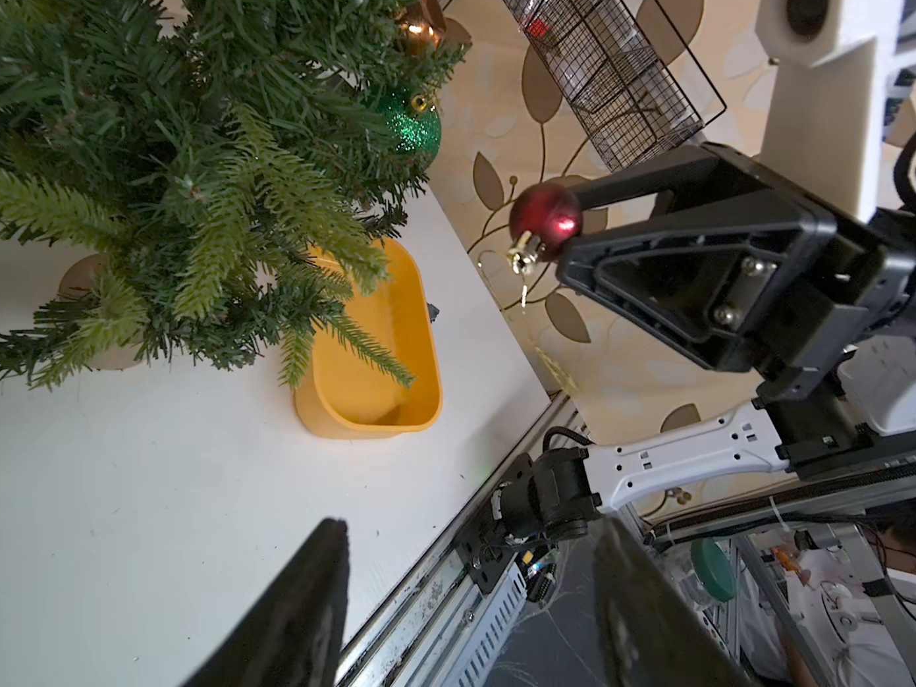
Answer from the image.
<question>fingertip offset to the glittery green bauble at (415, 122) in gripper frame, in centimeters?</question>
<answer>The move is 3.3 centimetres to the left, 5.5 centimetres up and 20.3 centimetres forward.</answer>
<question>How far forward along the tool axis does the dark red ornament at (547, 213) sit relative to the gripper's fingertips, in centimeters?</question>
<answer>Roughly 9.0 centimetres.</answer>
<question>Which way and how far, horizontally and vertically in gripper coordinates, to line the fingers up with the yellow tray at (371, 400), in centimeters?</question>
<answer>The sideways and vertical offset from the gripper's axis to the yellow tray at (371, 400) is 12.0 centimetres to the left and 25.4 centimetres down.</answer>
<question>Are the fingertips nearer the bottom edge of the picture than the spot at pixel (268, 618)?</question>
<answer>No.</answer>
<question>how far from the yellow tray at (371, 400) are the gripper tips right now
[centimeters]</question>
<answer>About 44.7 centimetres from the yellow tray at (371, 400).</answer>
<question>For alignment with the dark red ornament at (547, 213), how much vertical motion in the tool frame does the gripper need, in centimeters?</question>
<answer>Jog 4.0 centimetres up.</answer>
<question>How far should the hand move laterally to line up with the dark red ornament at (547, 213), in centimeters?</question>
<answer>Estimate: 2.6 centimetres to the right.</answer>
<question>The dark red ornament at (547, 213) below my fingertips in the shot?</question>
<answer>No.</answer>
